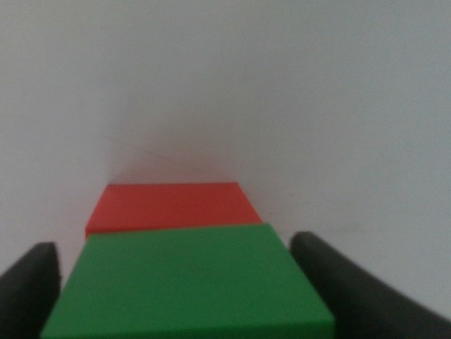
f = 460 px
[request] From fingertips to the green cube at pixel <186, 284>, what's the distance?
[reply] 0.028m
